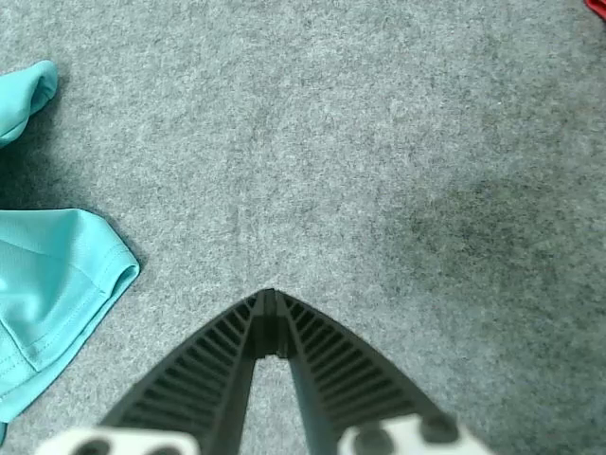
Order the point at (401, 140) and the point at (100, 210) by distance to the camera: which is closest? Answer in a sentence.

That's the point at (401, 140).

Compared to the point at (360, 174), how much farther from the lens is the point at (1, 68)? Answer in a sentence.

The point at (1, 68) is farther by 3.0 inches.

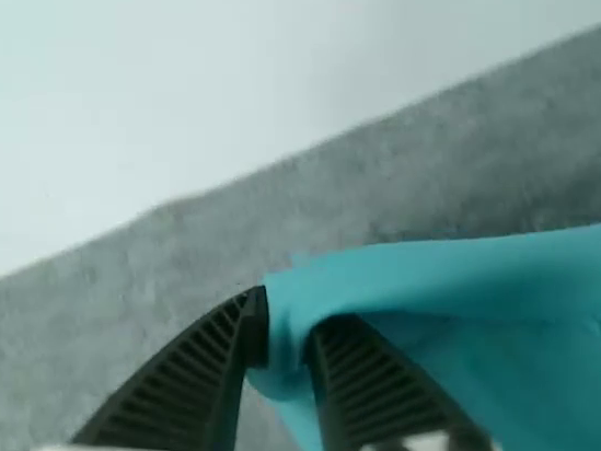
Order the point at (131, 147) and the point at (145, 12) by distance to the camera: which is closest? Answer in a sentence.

That's the point at (145, 12).

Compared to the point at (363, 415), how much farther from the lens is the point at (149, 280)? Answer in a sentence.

The point at (149, 280) is farther by 8.4 inches.

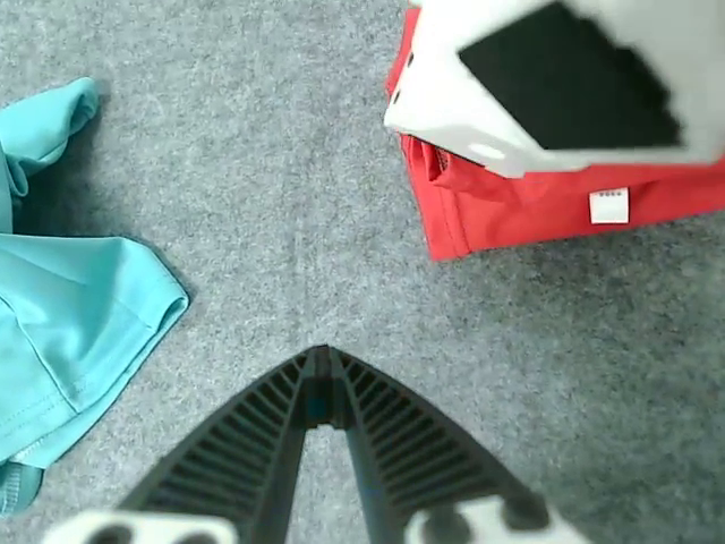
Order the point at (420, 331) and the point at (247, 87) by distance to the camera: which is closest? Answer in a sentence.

That's the point at (420, 331).

